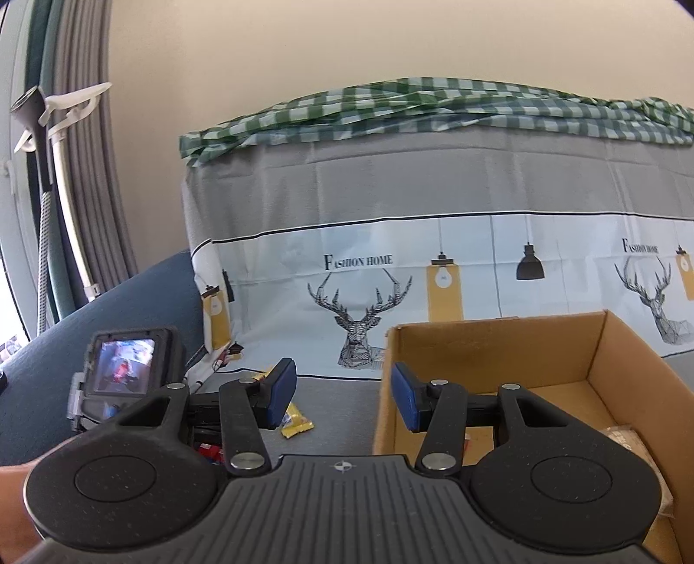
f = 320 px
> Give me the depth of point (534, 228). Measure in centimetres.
52.0 cm
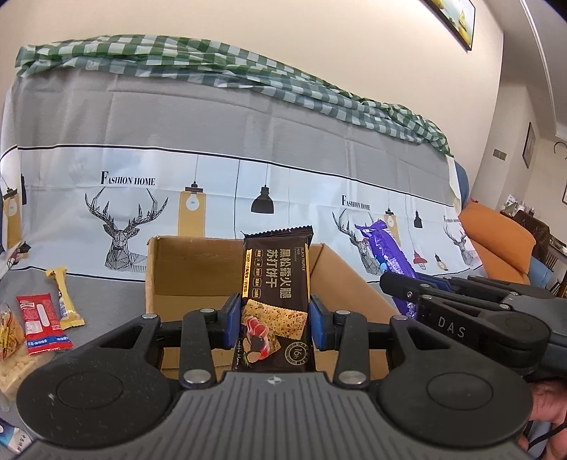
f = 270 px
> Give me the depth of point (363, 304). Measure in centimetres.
35.4 cm
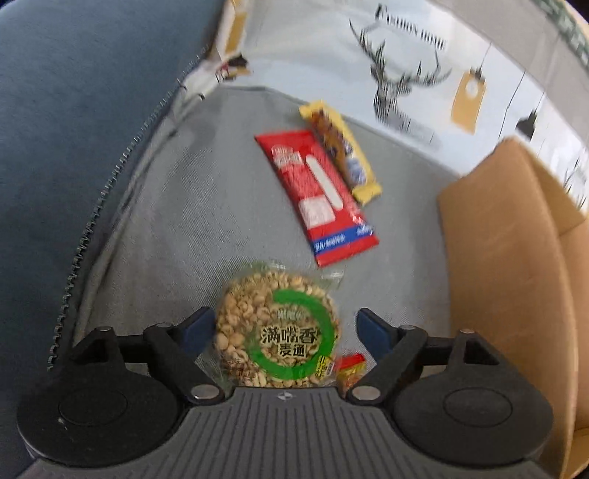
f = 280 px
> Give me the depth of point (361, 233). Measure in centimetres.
23.4 cm
